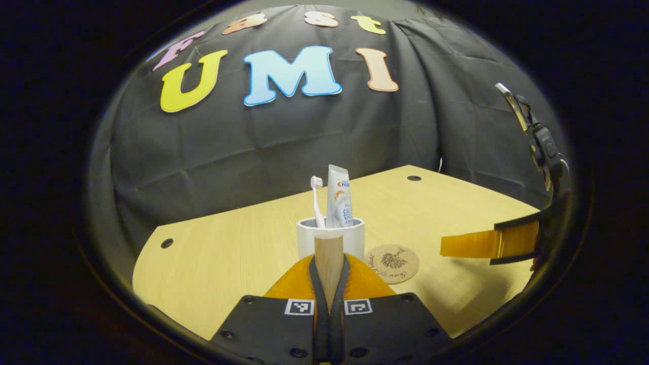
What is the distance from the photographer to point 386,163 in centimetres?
78.2

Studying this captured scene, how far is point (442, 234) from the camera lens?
28.2 cm

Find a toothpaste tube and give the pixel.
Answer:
[338,197]

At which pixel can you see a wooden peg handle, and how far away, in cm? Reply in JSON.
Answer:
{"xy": [328, 255], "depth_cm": 9.7}

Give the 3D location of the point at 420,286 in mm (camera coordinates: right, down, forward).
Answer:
(155, 184, 181)

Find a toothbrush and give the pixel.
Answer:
(316, 199)

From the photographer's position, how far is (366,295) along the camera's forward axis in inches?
2.71

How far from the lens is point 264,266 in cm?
27.3

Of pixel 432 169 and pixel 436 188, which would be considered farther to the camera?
pixel 432 169

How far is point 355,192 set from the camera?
21.96 inches

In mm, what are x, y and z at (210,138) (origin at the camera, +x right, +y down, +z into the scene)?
(-442, -213, 482)

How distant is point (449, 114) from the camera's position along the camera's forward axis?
67.0cm

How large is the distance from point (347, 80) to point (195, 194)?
0.87 m

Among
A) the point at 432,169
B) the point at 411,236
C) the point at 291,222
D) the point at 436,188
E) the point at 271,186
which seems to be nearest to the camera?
the point at 411,236

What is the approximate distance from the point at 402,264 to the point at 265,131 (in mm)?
630

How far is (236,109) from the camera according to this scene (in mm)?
493

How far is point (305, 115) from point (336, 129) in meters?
0.15

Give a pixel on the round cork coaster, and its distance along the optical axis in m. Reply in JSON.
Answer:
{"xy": [392, 262], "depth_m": 0.244}

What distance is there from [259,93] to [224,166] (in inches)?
14.00

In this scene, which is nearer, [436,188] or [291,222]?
[291,222]

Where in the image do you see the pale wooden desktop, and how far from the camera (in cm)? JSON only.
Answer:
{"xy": [217, 253], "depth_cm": 30.1}

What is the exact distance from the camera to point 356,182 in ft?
2.11
